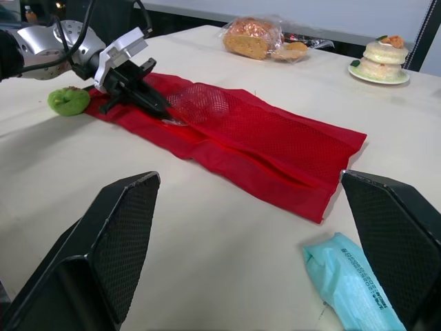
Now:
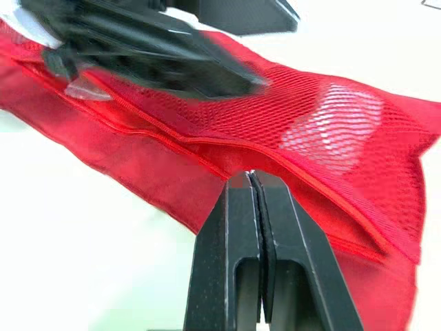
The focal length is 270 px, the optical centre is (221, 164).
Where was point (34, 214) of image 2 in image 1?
[175, 214]
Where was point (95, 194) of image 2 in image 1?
[208, 208]
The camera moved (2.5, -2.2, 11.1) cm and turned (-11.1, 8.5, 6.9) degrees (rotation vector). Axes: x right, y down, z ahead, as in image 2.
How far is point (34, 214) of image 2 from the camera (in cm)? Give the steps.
Same point in image 1: (175, 214)
Lens distortion: small
With the camera's turn undone = (175, 214) rotated by (11.1, -8.5, -6.9) degrees = (137, 170)
Disparity in x = 137 - 34 = 103 px
Pixels from centre = 137 - 221 = -84 px
Depth = (focal length × move right - pixels from centre × move ahead) / disparity = (270 × 2.5 - (-84) × 11.1) / 103 = (675 - (-932.4)) / 103 = 1607.4 / 103 = 15.6 cm
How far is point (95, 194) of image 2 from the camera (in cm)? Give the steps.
Same point in image 1: (208, 208)
Lens distortion: small
With the camera's turn undone = (208, 208) rotated by (11.1, -8.5, -6.9) degrees = (170, 159)
Disparity in x = 170 - 95 = 75 px
Pixels from centre = 170 - 221 = -51 px
Depth = (focal length × move right - pixels from centre × move ahead) / disparity = (270 × 2.5 - (-51) × 11.1) / 75 = (675 - (-566.1)) / 75 = 1241.1 / 75 = 16.5 cm
